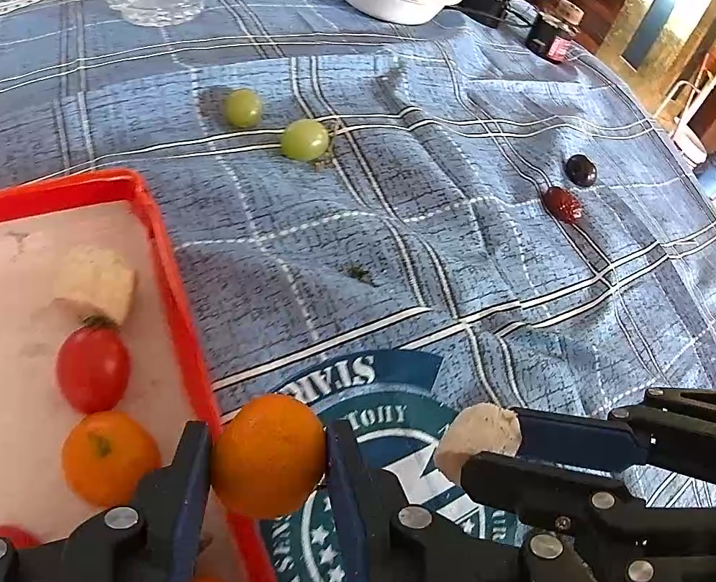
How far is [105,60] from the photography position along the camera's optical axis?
271 mm

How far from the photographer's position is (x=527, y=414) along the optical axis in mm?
151

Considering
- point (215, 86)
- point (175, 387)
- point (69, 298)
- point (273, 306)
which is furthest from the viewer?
point (215, 86)

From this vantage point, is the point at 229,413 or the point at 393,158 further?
the point at 393,158

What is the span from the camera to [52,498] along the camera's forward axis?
12.5 centimetres

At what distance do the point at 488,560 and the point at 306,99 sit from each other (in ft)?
0.941

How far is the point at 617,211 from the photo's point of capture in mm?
340

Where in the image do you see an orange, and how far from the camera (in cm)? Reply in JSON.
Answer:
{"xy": [269, 455], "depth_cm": 10.3}

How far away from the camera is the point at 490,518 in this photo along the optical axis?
18.0 centimetres

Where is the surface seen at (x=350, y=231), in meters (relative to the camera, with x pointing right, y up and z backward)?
(-0.003, 0.031, -0.229)

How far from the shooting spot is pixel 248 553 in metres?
0.129

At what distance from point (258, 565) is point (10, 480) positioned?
0.104 m

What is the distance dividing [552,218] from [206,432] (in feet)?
0.949

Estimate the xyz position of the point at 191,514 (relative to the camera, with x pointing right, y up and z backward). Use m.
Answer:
(-0.033, -0.046, -0.078)

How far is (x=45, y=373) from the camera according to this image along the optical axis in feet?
0.489

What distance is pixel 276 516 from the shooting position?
0.106 metres

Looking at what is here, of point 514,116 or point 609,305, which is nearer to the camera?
point 609,305

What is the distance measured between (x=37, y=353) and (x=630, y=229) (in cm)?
42.6
